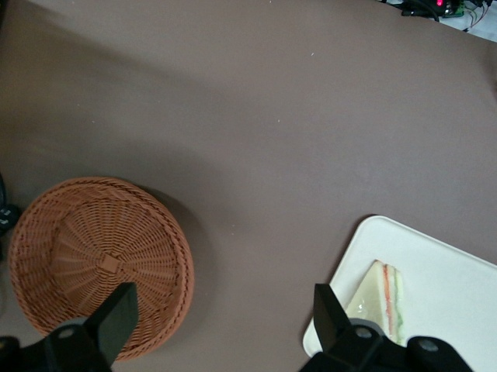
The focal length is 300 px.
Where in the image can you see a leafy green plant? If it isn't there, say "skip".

skip

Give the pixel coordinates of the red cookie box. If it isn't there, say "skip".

skip

